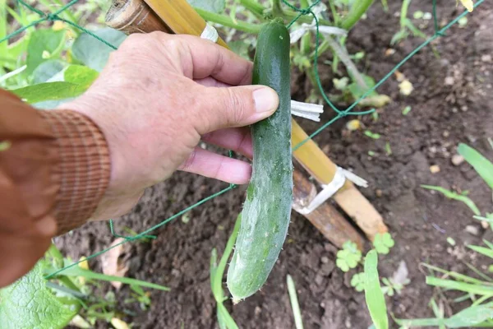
[INFO] depth reading for the blade of grass at (111,278): 62 cm.
[INFO] grip width for the white plastic tie at (333,188): 1 cm.
[INFO] grip width for the cucumber at (266,171): 3 cm.
[INFO] the bamboo stake at (345,192) width: 2 cm.
[INFO] far object the cucumber at (266,171) vs the bamboo stake at (345,192): The bamboo stake.
[INFO] range to the ribbed cuff: 40 cm.
[INFO] est. length of the cucumber at (266,171): 21 cm.
